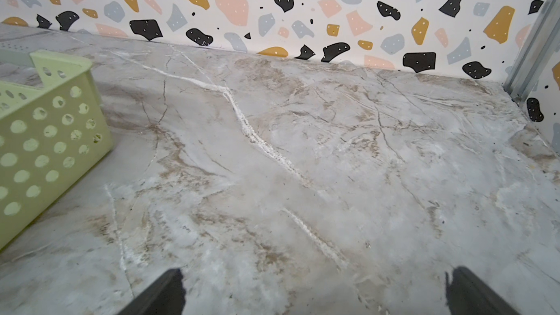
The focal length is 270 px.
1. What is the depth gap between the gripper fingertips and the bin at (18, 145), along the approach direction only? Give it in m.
Approximately 0.102 metres.
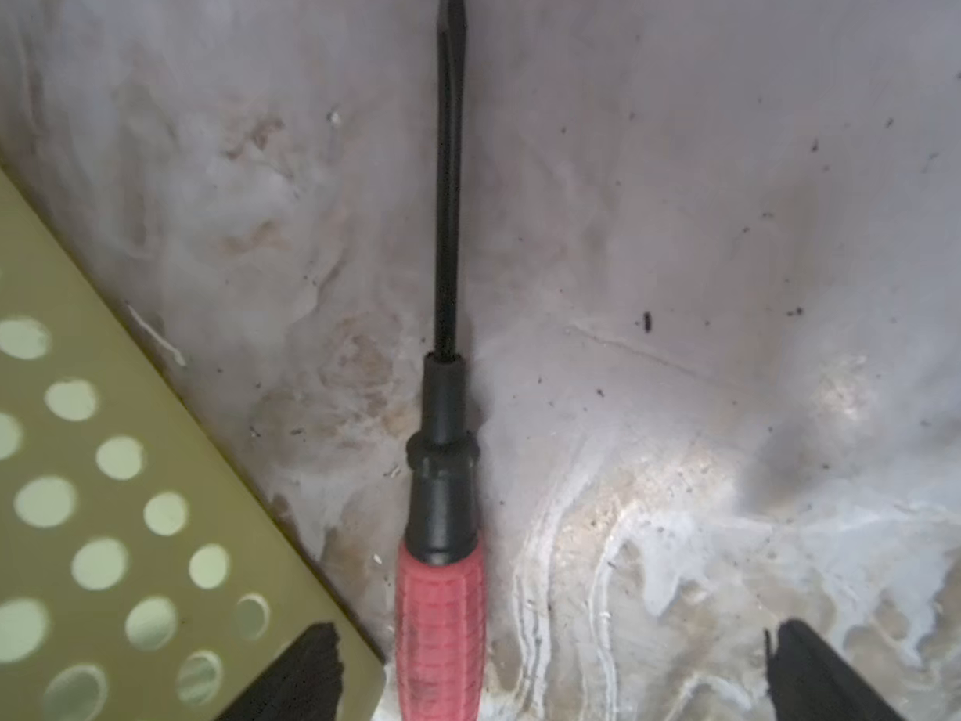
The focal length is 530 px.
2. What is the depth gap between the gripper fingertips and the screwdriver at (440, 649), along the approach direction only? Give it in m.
Approximately 0.016 metres.
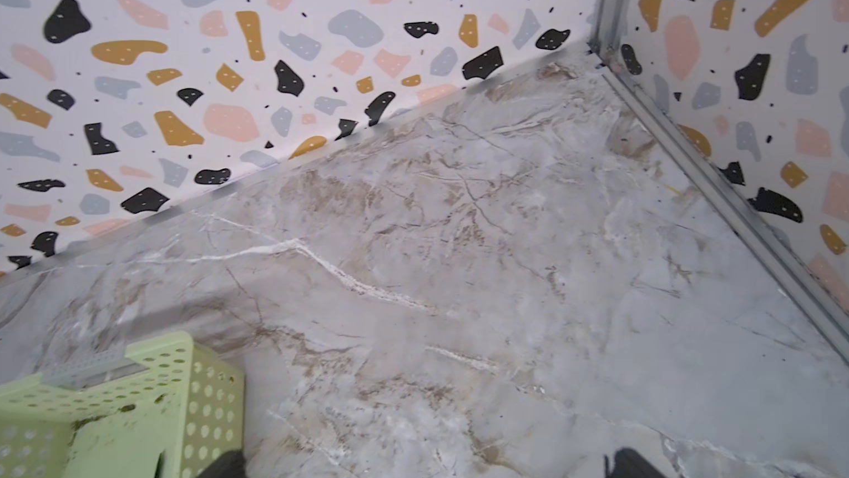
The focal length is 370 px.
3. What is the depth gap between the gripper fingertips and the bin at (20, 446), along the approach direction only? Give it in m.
Approximately 0.168 metres.
